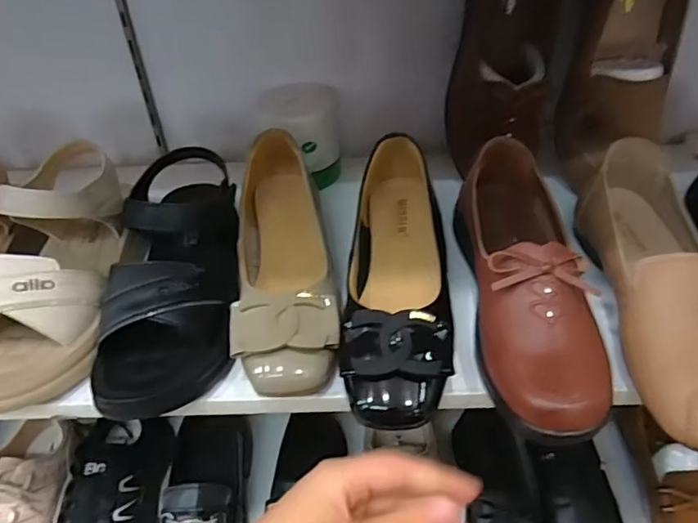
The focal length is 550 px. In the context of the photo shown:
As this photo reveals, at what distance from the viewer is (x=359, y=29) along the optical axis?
1.730ft

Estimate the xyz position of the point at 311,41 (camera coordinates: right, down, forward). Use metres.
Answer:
(-0.036, -0.214, 0.531)

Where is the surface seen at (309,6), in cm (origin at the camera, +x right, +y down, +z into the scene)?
(-3.7, -24.0, 51.5)

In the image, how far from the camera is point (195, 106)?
1.849 ft

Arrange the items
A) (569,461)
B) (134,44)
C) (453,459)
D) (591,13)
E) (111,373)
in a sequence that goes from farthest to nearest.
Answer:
(453,459) → (569,461) → (134,44) → (591,13) → (111,373)

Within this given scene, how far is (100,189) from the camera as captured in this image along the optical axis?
1.449 ft

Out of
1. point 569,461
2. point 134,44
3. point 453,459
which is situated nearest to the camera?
point 134,44

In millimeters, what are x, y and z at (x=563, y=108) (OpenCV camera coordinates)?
(191, -137, 490)

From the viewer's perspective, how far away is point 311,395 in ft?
1.209

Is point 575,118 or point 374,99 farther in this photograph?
point 374,99

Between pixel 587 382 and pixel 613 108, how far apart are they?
25.8 cm

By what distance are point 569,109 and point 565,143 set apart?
3.0cm

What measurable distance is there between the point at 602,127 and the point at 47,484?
0.674 meters

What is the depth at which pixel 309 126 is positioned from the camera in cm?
51.2

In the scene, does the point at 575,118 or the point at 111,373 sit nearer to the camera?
the point at 111,373

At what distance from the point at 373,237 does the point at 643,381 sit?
0.215 metres

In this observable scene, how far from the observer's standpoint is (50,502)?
0.605 m

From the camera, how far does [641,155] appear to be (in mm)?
433

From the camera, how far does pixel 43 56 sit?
0.673m

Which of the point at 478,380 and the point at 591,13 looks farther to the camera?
the point at 591,13

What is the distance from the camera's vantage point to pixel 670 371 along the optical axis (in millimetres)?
330

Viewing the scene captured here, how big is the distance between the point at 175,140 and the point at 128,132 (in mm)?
60

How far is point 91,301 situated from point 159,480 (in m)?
0.314
